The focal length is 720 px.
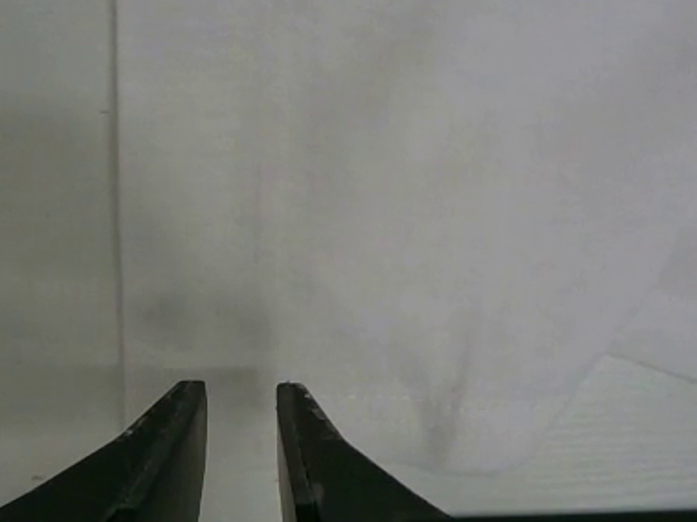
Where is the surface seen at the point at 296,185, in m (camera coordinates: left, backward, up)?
(0.011, -0.154, 0.016)

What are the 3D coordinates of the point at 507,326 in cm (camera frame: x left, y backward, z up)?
(-3.8, -17.9, -1.6)

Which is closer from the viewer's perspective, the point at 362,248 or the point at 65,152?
the point at 65,152

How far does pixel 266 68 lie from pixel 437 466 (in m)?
0.108

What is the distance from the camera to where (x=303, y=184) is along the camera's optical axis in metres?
0.155

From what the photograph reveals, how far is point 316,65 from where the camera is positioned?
0.486ft

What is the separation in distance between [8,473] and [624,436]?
0.523 ft

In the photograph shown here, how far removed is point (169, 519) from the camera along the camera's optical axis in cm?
11.0

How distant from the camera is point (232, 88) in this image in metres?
0.145

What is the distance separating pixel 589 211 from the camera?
0.573 ft

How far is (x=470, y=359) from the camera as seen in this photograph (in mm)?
179

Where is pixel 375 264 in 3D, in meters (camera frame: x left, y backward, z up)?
(-0.006, -0.165, -0.001)

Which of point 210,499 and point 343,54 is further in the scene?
point 210,499

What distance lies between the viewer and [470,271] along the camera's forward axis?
171 mm

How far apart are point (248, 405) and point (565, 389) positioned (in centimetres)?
8.2

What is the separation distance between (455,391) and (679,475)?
0.253ft

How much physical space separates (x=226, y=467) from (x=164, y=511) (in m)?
0.068

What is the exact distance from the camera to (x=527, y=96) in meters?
0.162

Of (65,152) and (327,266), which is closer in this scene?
(65,152)

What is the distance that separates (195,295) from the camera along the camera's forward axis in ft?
0.511
